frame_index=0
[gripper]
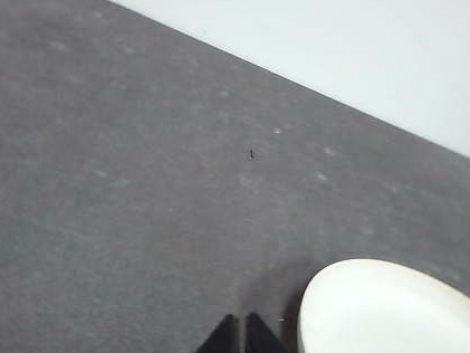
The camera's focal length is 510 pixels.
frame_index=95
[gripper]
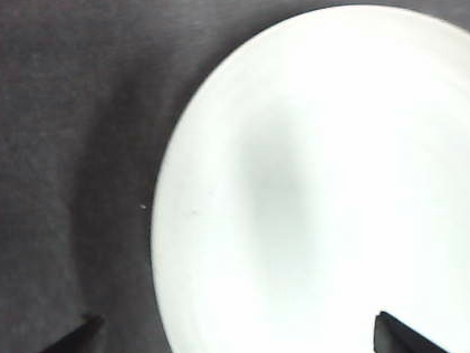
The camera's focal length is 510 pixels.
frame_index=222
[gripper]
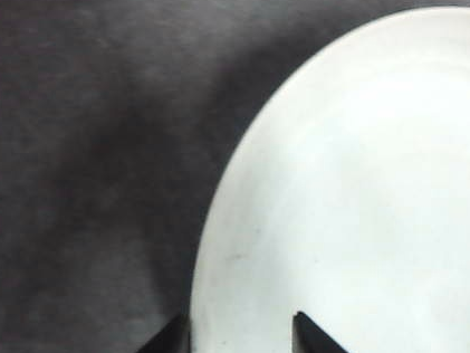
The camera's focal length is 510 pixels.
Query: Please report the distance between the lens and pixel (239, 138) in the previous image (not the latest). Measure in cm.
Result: It's about 21.6 centimetres away.
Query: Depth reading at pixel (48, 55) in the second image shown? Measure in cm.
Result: Somewhere near 21.3 centimetres.
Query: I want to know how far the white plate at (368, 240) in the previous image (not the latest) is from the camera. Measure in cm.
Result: Somewhere near 22.7 centimetres.
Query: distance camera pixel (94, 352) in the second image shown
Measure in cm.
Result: Estimated at 11.1 centimetres.
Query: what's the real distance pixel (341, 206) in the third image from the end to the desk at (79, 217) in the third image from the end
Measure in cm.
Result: approx 24.9 centimetres
